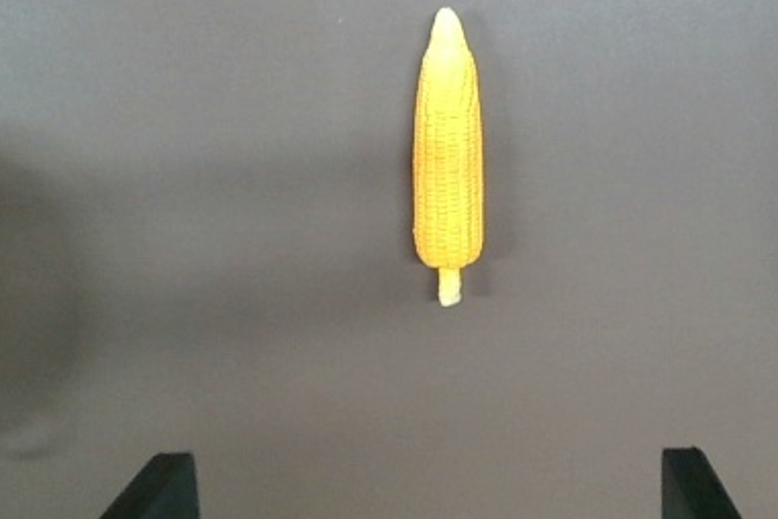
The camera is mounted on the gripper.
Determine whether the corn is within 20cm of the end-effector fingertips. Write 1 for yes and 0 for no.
0
